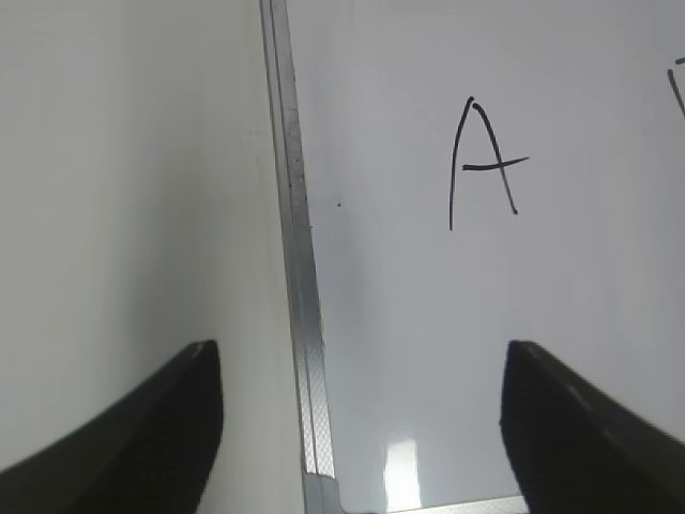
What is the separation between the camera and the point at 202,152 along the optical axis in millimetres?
351

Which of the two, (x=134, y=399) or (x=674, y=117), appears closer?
(x=134, y=399)

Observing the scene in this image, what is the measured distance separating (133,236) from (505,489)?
27.8 centimetres

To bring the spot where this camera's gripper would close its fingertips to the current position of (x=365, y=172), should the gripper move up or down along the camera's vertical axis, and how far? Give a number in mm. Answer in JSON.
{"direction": "up", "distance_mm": 80}

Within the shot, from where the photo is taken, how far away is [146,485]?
82 mm

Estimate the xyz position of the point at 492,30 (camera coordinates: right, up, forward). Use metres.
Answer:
(0.107, 0.149, 0.379)

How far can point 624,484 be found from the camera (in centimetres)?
7.0

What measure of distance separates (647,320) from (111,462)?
1.173 ft

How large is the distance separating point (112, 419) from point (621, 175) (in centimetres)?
36.7

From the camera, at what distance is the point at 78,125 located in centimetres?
34.9

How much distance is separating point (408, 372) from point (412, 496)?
71 mm

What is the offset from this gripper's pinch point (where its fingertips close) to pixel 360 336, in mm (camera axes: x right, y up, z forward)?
(8, -26, 212)

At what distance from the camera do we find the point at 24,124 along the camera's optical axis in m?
0.347

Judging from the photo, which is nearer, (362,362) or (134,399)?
(134,399)

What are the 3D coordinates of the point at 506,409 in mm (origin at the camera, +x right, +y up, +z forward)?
(36, -37, 115)

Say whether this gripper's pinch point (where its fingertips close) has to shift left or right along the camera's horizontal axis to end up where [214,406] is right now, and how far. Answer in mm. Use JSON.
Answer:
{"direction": "left", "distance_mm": 30}

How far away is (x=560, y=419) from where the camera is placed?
0.090 m

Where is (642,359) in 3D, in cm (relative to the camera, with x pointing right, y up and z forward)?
(19.2, -7.7, 34.1)

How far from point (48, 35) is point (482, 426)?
1.256 feet

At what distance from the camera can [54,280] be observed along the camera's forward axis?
12.96 inches

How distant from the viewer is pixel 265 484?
315 millimetres

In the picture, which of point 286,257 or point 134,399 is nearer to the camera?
point 134,399

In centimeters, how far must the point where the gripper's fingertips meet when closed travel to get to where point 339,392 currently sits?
21.4

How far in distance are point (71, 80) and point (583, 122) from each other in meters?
0.350

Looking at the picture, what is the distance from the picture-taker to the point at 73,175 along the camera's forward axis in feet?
1.123
